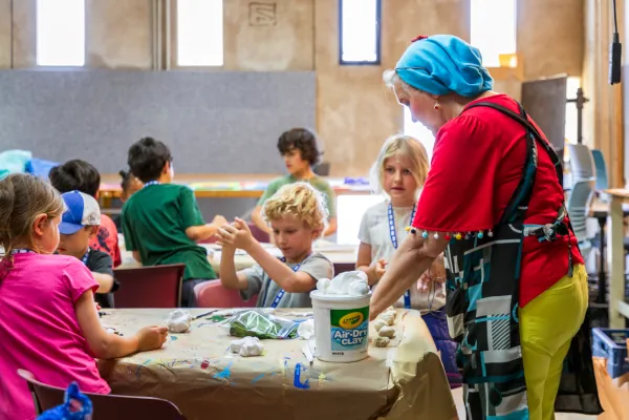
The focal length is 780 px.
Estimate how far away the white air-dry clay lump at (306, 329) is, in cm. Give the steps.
Edges: (308, 319), (308, 339)
Physical size ~ 5.3 cm
Size in the image = 339 - 319 = 20 px
Distance from the camera = focal length * physical size / size in the image = 780 * 5.3 / 20 = 206.7 cm
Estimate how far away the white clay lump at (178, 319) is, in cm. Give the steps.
Edges: (179, 308), (179, 333)
Physical size ~ 6.5 cm
Size in the image = 333 - 308 = 25 px
Distance from the camera = focal length * physical size / size in the image = 780 * 6.5 / 25 = 202.8 cm
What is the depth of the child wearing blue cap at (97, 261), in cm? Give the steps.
Edges: (72, 190), (101, 307)
Physical size ~ 37.9 cm
Size in the image = sqrt((101 - 72)**2 + (307 - 190)**2) = 121 px
Distance from the camera = focal length * physical size / size in the image = 780 * 37.9 / 121 = 244.3 cm
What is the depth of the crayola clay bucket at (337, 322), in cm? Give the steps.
Edges: (340, 295), (340, 362)
Physical size ~ 14.7 cm
Size in the image = 362 - 295 = 67 px
Distance from the camera = focal length * physical size / size in the image = 780 * 14.7 / 67 = 171.1 cm
